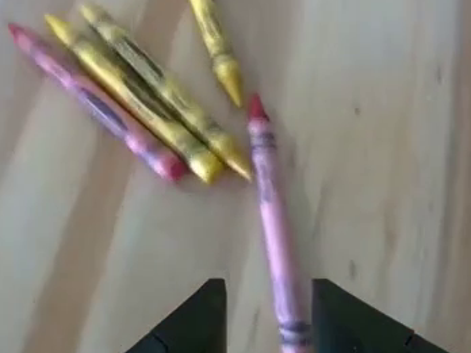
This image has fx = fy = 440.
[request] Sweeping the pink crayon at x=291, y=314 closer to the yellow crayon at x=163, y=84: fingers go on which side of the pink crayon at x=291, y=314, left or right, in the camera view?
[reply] right
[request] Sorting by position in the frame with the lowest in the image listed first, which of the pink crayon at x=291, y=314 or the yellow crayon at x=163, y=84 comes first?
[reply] the pink crayon
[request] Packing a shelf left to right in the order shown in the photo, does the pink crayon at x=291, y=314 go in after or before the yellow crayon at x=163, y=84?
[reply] after
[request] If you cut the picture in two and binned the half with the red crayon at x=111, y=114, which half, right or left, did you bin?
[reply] left
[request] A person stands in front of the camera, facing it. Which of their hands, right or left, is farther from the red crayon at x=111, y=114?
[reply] left
